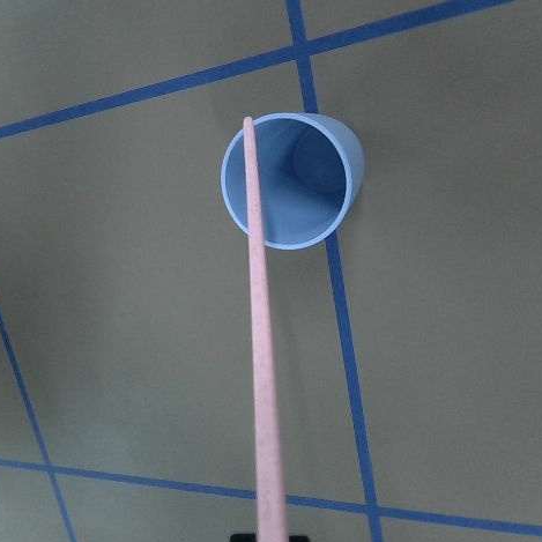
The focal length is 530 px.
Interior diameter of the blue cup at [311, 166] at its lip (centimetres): 7.4
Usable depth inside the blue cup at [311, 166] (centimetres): 10.3
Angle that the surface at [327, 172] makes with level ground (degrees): 1
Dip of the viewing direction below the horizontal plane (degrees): 62
